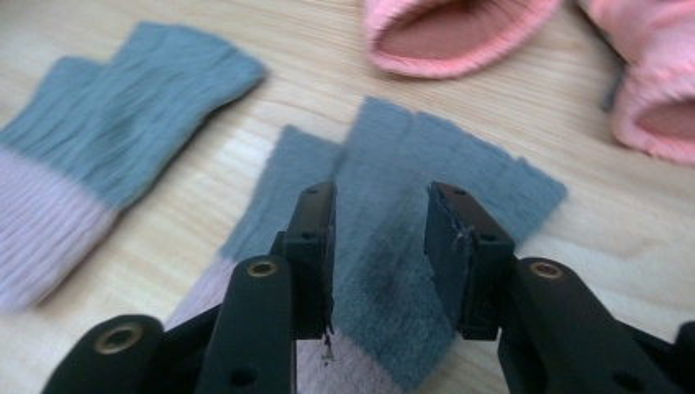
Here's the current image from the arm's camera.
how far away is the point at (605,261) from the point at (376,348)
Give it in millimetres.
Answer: Around 96 millimetres.
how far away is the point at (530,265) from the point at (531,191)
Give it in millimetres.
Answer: Around 84 millimetres.
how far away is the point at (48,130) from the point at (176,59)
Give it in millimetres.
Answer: Around 70 millimetres.
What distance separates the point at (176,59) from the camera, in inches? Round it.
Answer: I'd estimate 7 inches.
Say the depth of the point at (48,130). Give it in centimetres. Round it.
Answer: 17 centimetres.
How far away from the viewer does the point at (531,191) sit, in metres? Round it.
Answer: It's about 0.14 metres away.
